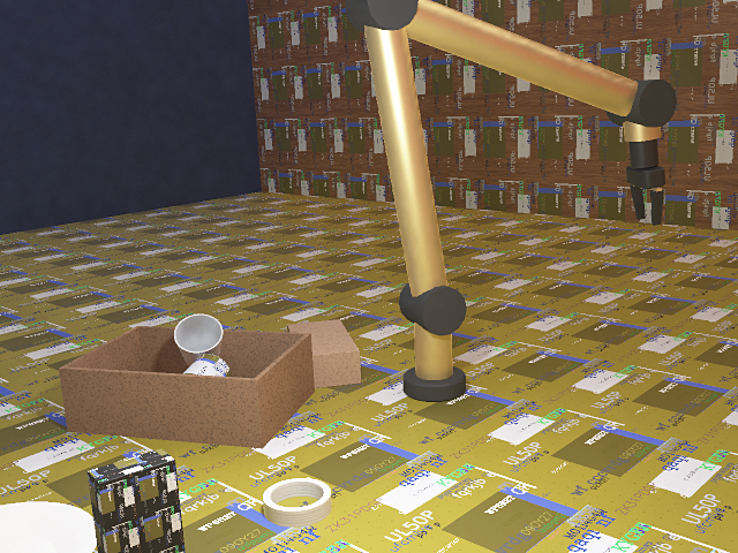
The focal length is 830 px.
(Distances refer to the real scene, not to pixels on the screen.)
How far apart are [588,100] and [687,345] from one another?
1.929 feet

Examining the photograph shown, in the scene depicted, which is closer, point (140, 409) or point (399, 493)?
point (399, 493)

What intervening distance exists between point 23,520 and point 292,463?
0.399 m

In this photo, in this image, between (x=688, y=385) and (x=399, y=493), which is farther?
(x=688, y=385)

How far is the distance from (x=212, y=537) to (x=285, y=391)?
392mm

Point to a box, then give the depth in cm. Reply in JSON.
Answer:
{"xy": [331, 353], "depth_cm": 162.2}

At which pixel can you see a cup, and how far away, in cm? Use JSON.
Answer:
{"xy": [198, 336], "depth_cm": 158.3}

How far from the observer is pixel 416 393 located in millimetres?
1539

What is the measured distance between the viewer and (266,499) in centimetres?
115.1

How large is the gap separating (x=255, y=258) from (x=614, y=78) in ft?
5.265

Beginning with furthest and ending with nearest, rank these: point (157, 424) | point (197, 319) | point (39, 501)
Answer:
point (197, 319) → point (157, 424) → point (39, 501)

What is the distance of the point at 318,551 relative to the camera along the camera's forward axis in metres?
1.062

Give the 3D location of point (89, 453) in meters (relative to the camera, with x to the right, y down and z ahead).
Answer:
(-0.471, 0.298, 1.380)

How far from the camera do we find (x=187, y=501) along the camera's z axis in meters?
1.203

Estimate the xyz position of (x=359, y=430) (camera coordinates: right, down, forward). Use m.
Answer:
(-0.017, 0.266, 1.425)

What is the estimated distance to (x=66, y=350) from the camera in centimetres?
194.3

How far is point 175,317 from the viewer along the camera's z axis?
2187 mm

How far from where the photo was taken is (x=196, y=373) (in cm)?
143.9

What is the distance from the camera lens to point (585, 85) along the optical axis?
5.081ft
